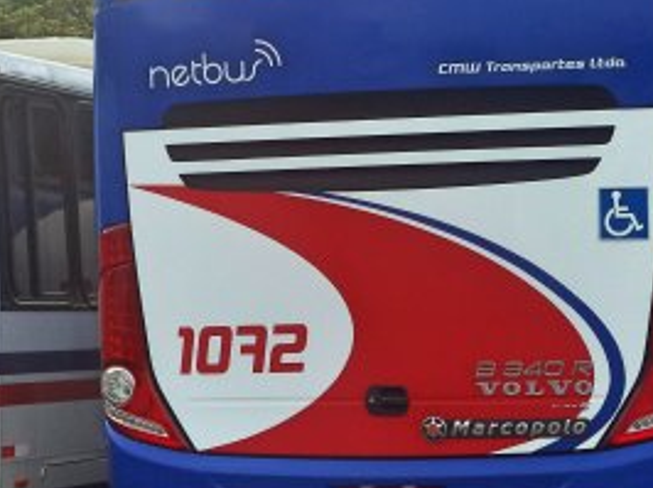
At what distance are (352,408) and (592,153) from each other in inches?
51.4

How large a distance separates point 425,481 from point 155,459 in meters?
1.12

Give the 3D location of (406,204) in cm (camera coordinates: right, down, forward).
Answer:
(30, -15, 889)

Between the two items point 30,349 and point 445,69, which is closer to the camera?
point 445,69

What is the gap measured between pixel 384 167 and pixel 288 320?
690 millimetres

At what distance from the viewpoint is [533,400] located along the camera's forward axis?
28.6 ft

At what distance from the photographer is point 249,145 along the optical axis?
9137 mm

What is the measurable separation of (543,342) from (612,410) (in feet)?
1.15

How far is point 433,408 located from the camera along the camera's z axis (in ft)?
28.9

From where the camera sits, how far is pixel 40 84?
1126 cm

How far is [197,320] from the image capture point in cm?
920

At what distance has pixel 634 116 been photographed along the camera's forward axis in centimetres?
865

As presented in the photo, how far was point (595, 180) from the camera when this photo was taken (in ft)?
28.5

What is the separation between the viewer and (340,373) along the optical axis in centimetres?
894

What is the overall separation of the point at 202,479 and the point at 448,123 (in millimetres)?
1635

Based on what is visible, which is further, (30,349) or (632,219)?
(30,349)

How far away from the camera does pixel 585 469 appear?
28.2 feet

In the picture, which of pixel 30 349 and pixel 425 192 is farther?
pixel 30 349

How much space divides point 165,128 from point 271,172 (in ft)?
1.60

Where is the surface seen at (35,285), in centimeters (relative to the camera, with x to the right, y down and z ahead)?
(-133, 19, 1097)

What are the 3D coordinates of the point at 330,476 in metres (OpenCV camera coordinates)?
(0.01, 0.86, 8.86)
